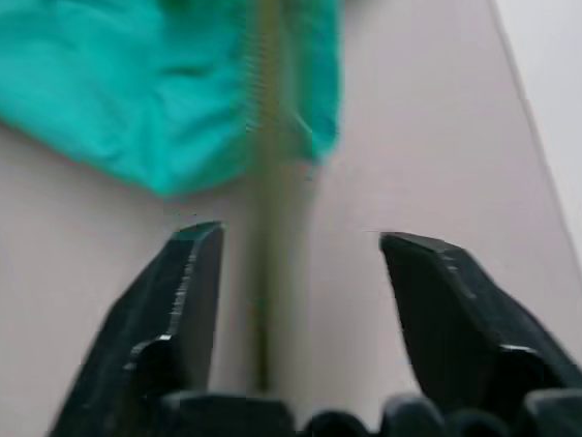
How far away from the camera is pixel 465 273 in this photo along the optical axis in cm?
7.3

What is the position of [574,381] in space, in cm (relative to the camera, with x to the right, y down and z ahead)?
(4.0, 2.3, 6.0)

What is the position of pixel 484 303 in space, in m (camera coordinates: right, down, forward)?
(0.031, 0.014, 0.067)

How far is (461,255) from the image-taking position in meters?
0.08

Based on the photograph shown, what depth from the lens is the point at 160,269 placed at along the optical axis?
0.232 feet

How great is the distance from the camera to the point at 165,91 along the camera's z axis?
183mm

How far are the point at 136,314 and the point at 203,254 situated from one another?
2.0 centimetres

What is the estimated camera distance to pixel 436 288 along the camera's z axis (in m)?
0.07

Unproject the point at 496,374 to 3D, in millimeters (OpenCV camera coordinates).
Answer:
(31, 23, 63)

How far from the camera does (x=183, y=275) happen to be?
69 millimetres

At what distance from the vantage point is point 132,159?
0.17 metres

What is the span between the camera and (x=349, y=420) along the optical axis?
0.206 ft

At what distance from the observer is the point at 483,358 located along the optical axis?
64mm
